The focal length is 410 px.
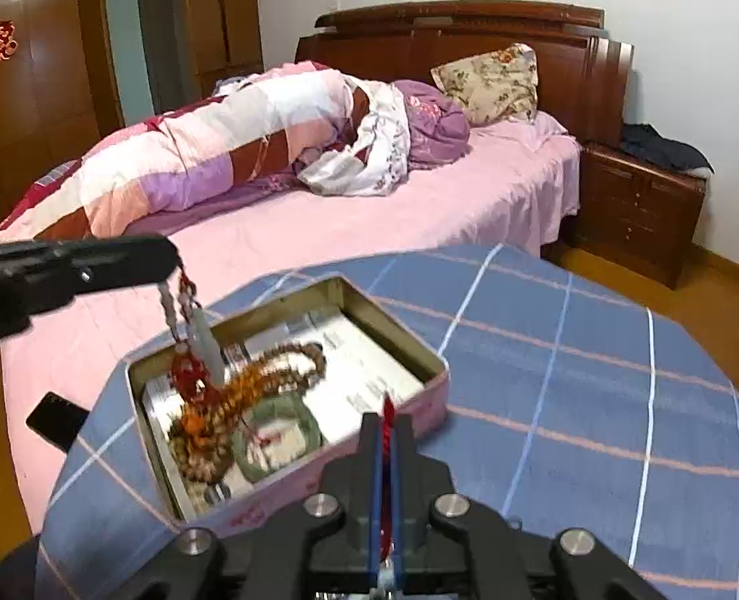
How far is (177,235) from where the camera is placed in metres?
0.888

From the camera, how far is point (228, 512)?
18.5 cm

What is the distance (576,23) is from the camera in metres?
1.280

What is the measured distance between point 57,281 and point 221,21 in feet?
10.613

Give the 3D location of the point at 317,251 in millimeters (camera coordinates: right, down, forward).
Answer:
(-100, -93, 771)

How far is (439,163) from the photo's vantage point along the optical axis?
1157 mm

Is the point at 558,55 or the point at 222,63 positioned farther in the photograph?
the point at 222,63

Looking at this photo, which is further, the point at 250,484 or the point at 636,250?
the point at 636,250

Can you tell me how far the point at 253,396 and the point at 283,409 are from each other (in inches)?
0.94

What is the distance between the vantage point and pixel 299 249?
78.3 centimetres

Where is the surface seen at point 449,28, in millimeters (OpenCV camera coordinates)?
(378, -1340, 1643)

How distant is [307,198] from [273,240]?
22.1 cm

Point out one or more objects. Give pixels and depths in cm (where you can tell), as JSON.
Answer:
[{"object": "brown bead strand", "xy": [274, 374]}, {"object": "open tin box", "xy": [429, 363], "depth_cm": 27.4}, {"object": "beaded pendant", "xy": [193, 346]}, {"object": "green bangle", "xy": [278, 434]}, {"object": "red cord", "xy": [387, 409]}, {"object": "blue checked cloth", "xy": [594, 399], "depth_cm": 27.0}]

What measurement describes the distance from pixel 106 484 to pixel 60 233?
0.784 meters

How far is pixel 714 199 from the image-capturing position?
1.308 metres

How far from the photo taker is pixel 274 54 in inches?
106.73

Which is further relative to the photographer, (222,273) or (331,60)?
(331,60)

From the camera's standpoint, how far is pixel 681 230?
3.910ft
